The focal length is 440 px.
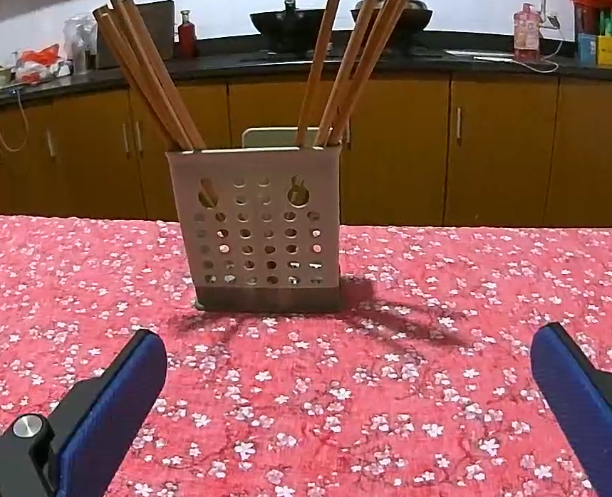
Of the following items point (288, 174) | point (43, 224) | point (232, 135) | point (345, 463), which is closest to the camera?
point (345, 463)

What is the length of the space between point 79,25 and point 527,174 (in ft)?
7.07

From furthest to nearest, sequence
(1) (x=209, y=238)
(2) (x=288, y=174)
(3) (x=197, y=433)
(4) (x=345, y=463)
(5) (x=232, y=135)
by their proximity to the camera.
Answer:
(5) (x=232, y=135), (1) (x=209, y=238), (2) (x=288, y=174), (3) (x=197, y=433), (4) (x=345, y=463)

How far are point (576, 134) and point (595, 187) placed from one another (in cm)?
25.5

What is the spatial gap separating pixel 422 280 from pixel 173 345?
0.24 m

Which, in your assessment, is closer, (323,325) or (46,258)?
(323,325)

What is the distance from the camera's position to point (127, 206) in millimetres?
1663

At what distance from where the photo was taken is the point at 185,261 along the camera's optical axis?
0.47m

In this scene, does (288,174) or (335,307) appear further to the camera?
(335,307)

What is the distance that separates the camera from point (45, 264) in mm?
463

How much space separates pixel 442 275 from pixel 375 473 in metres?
0.24

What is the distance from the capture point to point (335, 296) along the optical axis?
1.231ft

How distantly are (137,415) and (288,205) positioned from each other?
0.816ft

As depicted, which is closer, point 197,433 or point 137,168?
point 197,433

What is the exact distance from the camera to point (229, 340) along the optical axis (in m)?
0.35

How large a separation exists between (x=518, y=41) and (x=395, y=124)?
86.7cm

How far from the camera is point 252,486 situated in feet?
0.74

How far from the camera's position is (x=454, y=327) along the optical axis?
1.135 feet

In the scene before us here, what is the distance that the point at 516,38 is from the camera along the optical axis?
1.68m

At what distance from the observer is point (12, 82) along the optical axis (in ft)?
6.03

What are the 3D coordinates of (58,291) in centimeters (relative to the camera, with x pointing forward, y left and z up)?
(41.3, 26.3, -5.1)

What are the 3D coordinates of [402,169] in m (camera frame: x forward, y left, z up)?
(1.515, -0.340, 0.278)

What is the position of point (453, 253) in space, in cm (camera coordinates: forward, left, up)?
(45.4, -15.8, -0.7)
